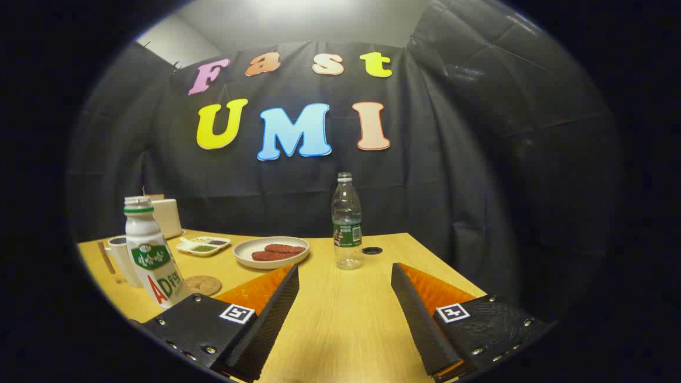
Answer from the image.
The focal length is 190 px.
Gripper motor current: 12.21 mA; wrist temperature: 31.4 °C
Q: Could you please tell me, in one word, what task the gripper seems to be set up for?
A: Grasping
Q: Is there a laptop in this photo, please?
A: No, there isn't.
Q: The spot at [309, 279] — depth?
A: 31.5 cm.
Q: I'd like the distance from the camera to the small white tray at [203, 245].
A: 43.4 cm.
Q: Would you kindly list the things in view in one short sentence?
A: There are two gripper fingers, a clear bottle, a white bottle, a plate of reddish-brown food, a small white dish, and colourful letters on a black cloth, all around a wooden table.
Q: Please compare the wooden table at [343, 325] and the spot at [382, 112] and say which is nearer to the camera.
A: The wooden table at [343, 325].
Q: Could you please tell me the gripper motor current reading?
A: It is 12.21 mA.
Q: Give an estimate of the distance between the wooden table at [343, 325] and the spot at [443, 295].
A: 16.2 cm.
